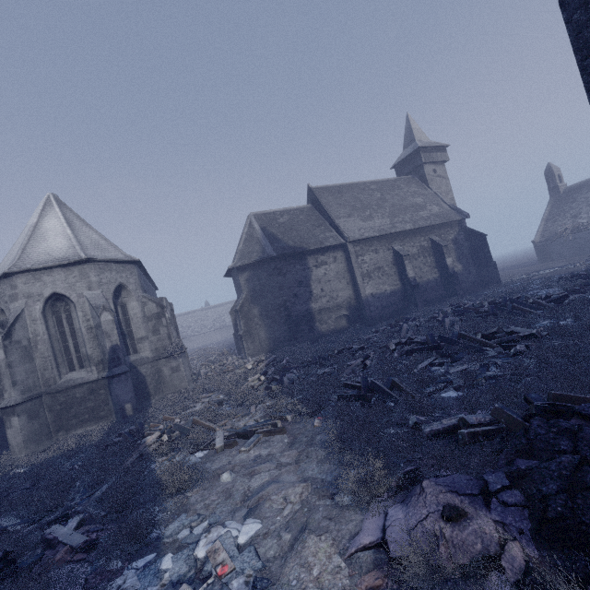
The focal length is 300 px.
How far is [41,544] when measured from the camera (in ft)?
17.0

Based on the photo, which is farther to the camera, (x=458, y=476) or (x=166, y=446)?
(x=166, y=446)

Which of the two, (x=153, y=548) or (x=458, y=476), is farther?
(x=153, y=548)

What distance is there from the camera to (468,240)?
1092 inches

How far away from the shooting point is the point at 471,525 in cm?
304

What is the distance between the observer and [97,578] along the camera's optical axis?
13.8ft

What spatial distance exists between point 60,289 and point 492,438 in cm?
1592

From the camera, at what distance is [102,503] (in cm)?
586

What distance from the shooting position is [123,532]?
465 cm

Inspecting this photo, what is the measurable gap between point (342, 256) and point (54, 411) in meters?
19.7

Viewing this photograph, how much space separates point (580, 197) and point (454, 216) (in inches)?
955

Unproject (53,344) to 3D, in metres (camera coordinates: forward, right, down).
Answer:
(12.71, -10.43, 2.13)

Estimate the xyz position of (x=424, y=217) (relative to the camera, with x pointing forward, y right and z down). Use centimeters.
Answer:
(2695, 1183, -712)

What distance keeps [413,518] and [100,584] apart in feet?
14.0

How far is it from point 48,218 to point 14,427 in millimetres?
9575

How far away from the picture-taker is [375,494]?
4.22 metres

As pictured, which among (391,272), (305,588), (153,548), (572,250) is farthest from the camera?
(572,250)

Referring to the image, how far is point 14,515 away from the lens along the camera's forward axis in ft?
20.5

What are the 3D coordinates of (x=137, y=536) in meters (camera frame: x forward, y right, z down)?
(4.70, -2.51, 3.86)

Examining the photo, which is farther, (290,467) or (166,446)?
(166,446)

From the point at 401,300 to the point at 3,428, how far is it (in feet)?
82.2

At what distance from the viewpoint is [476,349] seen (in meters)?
9.31

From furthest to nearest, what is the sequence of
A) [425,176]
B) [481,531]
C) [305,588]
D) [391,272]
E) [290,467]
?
1. [425,176]
2. [391,272]
3. [290,467]
4. [305,588]
5. [481,531]
